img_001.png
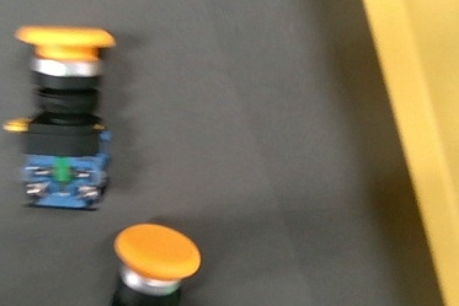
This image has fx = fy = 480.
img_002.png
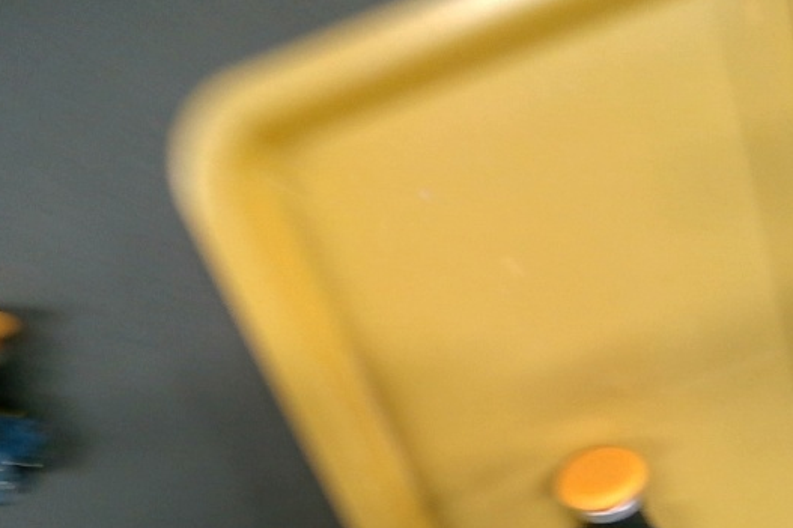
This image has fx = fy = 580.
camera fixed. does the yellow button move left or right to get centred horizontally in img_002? left
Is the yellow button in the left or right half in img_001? left
